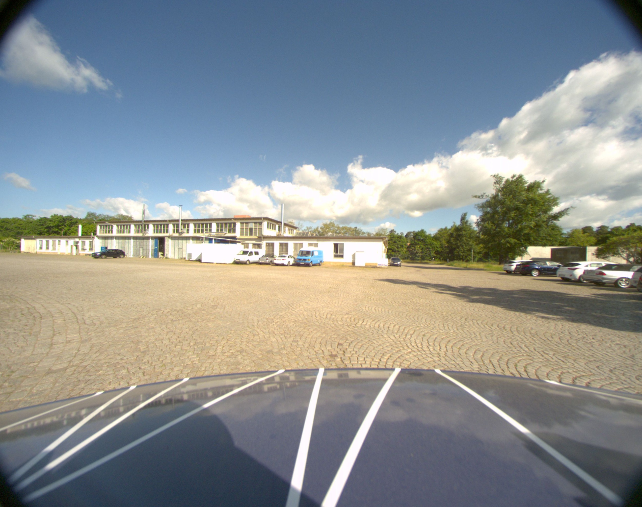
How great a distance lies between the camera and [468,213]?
58591 millimetres

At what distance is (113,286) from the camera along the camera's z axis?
32.5 ft

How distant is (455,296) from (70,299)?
1518cm

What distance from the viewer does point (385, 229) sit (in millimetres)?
79849

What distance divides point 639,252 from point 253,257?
36534mm

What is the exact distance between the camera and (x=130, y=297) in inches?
307

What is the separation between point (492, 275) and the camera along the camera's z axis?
75.4ft

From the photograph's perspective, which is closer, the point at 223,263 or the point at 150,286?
the point at 150,286

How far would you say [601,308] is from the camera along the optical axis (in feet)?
27.9

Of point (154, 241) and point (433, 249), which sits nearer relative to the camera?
point (154, 241)

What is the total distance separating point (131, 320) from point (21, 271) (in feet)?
62.7

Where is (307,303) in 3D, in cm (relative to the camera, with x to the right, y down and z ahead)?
(-51, 160, 756)

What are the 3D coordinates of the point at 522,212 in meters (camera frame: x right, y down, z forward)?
(22.84, -4.98, 25.65)

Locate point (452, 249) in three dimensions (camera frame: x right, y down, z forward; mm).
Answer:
(34555, -1836, 59823)

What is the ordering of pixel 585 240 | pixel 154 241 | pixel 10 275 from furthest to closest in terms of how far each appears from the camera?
pixel 585 240
pixel 154 241
pixel 10 275

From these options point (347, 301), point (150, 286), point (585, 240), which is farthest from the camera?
point (585, 240)

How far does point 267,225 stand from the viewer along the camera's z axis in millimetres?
36845

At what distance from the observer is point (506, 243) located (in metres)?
25.5

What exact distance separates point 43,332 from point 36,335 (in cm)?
9

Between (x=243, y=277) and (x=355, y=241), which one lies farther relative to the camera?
(x=355, y=241)

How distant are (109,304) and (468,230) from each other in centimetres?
6709

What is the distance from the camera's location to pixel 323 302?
7.85 meters

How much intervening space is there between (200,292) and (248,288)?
187 centimetres
